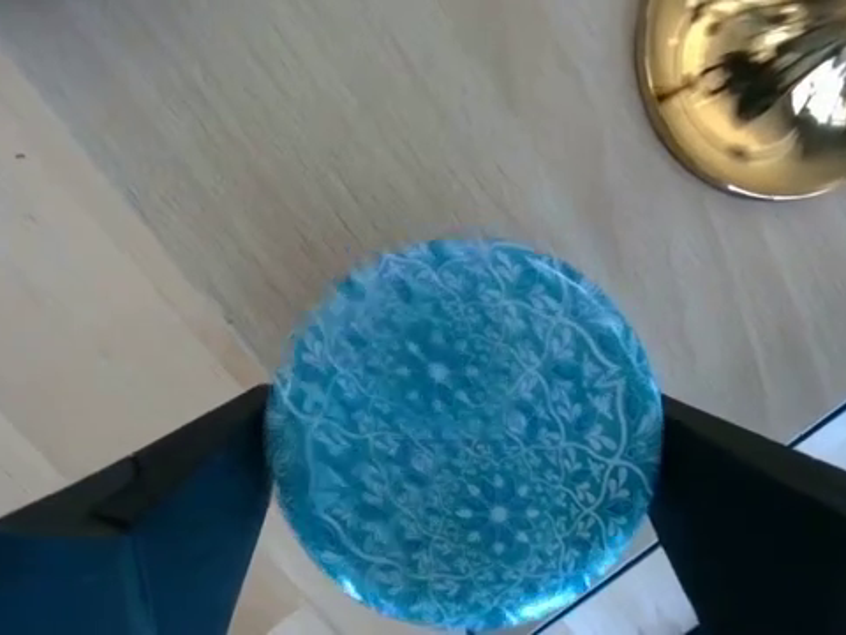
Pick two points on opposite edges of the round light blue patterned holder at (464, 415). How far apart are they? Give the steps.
Physical span: about 5.9 cm
Edges: (266, 423), (659, 444)
Apparent span = sqrt((659 - 266)^2 + (444 - 423)^2) = 394 px
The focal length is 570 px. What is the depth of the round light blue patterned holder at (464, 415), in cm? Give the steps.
Depth = focal length * physical span / apparent span = 570 * 5.9 / 394 = 8.5 cm
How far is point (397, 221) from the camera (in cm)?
12.1
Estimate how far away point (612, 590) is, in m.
0.31
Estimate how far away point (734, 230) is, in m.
0.13
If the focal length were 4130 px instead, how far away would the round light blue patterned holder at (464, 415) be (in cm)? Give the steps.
Depth = focal length * physical span / apparent span = 4130 * 5.9 / 394 = 61.8 cm
